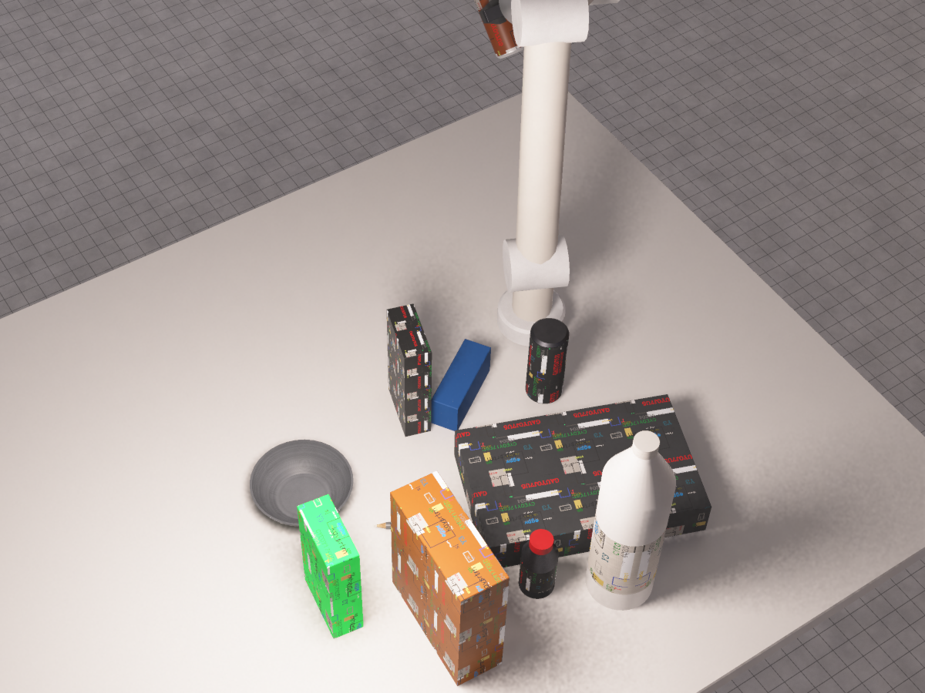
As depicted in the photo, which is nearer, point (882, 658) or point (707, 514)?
point (707, 514)

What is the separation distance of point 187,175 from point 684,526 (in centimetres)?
193.4

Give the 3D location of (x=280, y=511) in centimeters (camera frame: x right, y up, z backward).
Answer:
(-24.3, -22.0, -205.1)

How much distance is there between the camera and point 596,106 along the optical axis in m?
3.784

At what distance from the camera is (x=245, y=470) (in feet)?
6.886

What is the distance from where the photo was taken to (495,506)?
200.2 cm

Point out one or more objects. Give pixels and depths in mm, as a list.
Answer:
- bottle (630, 524): 1819 mm
- can (546, 360): 2101 mm

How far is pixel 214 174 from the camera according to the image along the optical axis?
3.605 metres

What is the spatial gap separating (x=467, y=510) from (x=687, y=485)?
11.62 inches

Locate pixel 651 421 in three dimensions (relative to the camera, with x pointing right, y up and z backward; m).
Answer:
(0.258, -0.102, -2.095)

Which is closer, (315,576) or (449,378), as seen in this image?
(315,576)

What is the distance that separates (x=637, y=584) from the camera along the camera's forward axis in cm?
192.9

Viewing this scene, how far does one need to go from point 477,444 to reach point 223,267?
530 millimetres

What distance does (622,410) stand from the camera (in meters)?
2.106

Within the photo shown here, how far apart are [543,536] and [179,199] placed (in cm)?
189.0

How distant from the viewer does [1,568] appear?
1993 mm

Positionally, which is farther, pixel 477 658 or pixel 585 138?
pixel 585 138

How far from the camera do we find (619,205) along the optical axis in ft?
7.988
